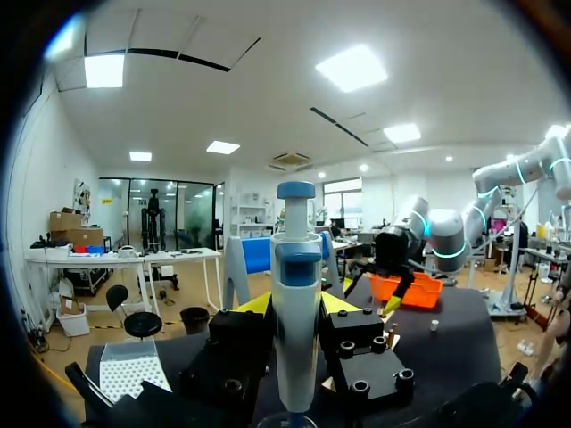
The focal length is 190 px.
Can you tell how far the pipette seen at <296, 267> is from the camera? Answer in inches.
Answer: It's roughly 3.4 in from the lens.
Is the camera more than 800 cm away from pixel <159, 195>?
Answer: No
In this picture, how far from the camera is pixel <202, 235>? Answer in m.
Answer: Roughly 5.588 m.
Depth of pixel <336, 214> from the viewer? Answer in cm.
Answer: Maybe 640.9 cm.
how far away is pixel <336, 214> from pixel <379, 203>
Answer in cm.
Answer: It's about 158.6 cm.
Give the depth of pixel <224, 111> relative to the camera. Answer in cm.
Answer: About 223.7 cm from the camera.
